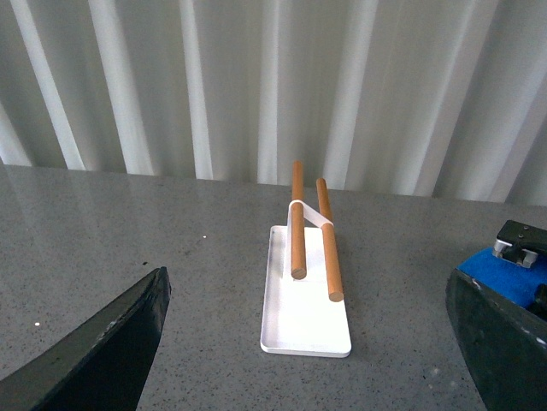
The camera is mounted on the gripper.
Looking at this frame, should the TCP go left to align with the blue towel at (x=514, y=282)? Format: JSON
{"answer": false}

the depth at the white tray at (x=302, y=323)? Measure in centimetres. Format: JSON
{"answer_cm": 42.0}

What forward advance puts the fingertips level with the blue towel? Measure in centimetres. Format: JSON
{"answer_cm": 19.2}

